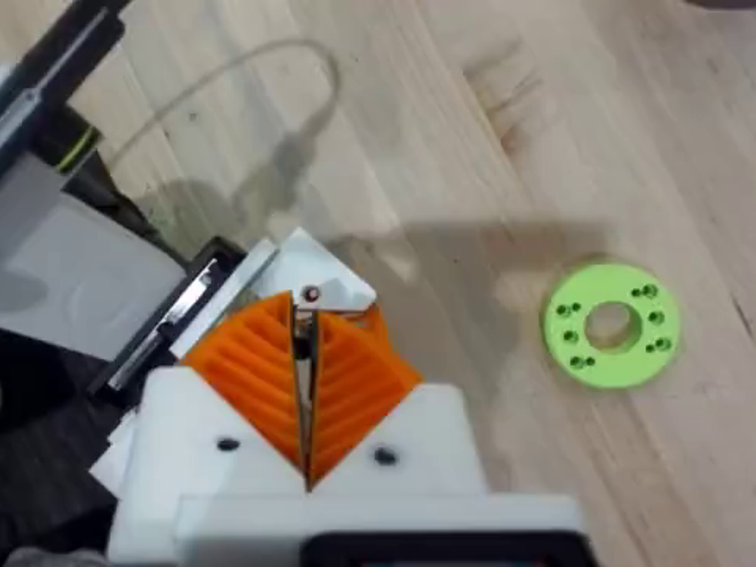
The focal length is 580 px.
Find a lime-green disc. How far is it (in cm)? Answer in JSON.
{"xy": [622, 364], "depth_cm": 40.1}
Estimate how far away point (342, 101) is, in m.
0.441
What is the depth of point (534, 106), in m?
0.417
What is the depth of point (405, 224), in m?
0.439
